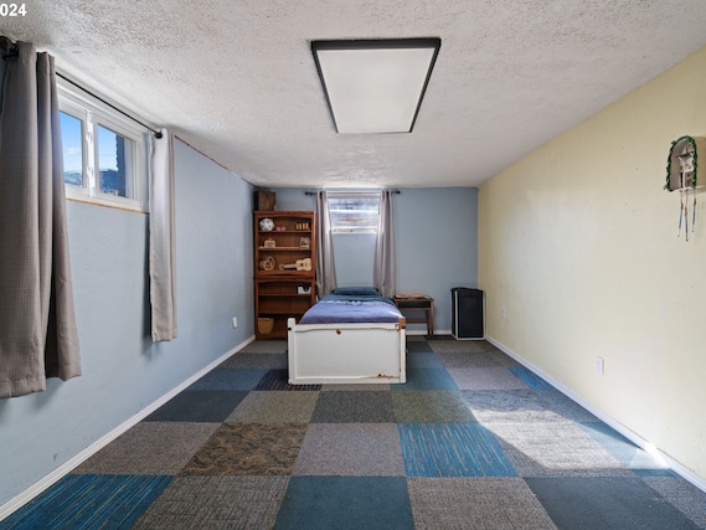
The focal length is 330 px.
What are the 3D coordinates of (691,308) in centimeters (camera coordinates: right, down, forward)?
(166, 21, 153)

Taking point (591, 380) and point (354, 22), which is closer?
point (354, 22)

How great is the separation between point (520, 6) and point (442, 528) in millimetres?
2118

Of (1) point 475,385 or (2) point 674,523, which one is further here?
(1) point 475,385

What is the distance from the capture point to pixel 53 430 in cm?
172

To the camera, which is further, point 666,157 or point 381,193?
point 381,193

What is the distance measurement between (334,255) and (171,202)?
2571 millimetres

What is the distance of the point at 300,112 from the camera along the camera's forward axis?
2.23 m

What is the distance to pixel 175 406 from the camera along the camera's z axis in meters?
2.52

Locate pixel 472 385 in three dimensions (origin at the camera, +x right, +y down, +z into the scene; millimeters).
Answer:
(1031, 1037, 2782)

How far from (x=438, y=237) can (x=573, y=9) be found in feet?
11.7

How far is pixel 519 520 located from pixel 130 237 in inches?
106

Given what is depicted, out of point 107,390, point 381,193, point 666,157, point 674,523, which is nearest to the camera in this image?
point 674,523

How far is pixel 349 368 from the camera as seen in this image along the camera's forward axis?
290 centimetres

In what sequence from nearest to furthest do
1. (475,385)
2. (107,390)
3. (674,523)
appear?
(674,523) → (107,390) → (475,385)

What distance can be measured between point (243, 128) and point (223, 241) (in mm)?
1519

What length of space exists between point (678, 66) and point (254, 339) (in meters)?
4.62

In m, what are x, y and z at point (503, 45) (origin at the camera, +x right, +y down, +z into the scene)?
(0.70, -1.02, 1.49)

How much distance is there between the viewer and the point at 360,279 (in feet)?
15.9

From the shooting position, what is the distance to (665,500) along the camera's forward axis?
4.68 feet

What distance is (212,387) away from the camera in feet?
9.40

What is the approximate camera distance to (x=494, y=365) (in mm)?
3287

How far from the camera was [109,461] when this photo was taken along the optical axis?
1859 mm
